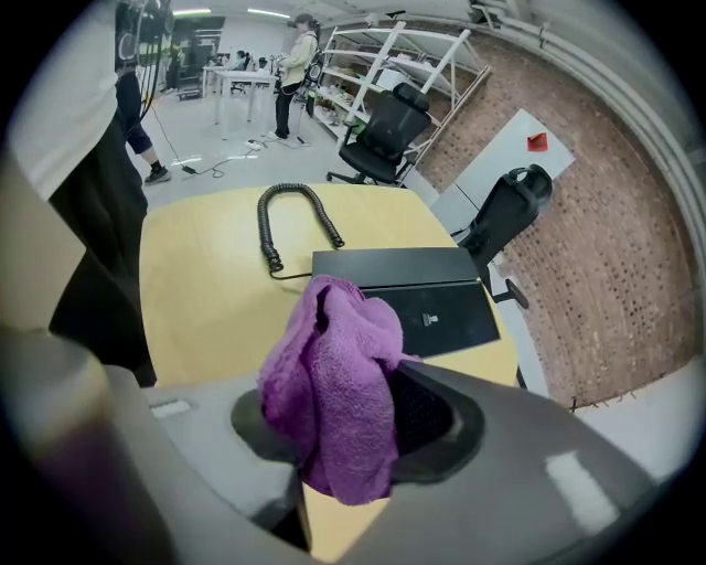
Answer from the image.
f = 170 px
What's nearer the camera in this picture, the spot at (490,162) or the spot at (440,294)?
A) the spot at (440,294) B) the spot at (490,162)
A
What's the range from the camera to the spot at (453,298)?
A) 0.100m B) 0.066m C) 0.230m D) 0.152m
D
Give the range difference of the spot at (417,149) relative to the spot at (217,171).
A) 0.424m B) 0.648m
B
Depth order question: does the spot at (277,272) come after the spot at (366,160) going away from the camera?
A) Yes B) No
B
